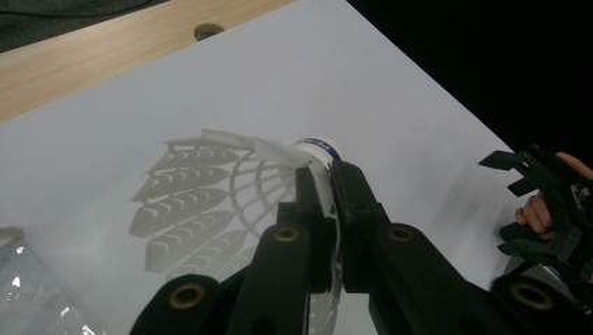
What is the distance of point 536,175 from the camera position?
32.9 cm

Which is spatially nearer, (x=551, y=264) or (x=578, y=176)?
(x=551, y=264)

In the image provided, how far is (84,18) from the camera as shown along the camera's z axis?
44.17 inches

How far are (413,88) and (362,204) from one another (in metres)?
0.46

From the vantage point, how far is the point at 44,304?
246 mm

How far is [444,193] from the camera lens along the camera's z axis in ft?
1.37

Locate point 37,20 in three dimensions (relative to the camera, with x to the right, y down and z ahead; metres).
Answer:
(-0.915, -0.521, 1.063)

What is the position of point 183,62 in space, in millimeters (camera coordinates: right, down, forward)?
(-144, -135, 386)

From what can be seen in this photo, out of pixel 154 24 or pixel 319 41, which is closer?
pixel 154 24

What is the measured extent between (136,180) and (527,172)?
0.42 meters

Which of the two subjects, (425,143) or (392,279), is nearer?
(392,279)

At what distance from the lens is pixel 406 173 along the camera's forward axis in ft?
1.36

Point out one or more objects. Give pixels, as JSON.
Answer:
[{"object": "white feathered shuttlecock", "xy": [210, 200]}]

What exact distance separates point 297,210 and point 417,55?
55.1cm

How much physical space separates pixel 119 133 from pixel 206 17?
9.42 inches

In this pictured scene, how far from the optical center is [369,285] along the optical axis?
0.08 m

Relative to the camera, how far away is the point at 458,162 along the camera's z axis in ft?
1.47

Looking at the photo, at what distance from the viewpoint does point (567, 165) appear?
332 mm
